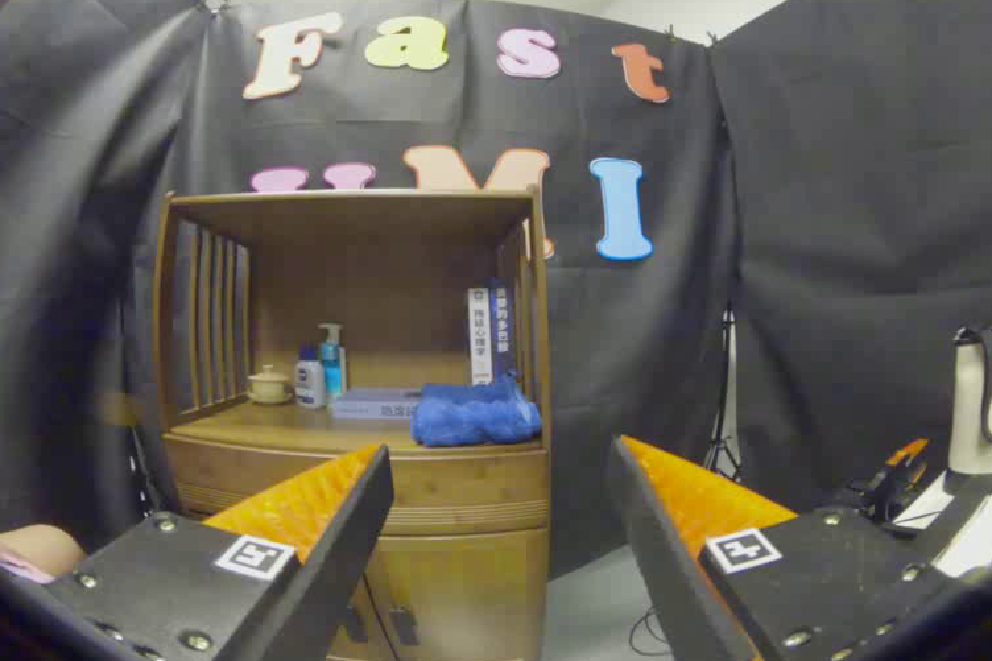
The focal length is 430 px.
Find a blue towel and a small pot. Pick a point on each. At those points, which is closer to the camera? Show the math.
Blue towel: pixel (468, 413), depth ≈ 53.5 cm
Small pot: pixel (268, 383), depth ≈ 72.2 cm
Comparison: 53.5 < 72.2
Closer to the camera: blue towel
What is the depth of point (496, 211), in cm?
66.7
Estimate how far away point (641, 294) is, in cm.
106.3
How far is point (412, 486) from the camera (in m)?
0.487
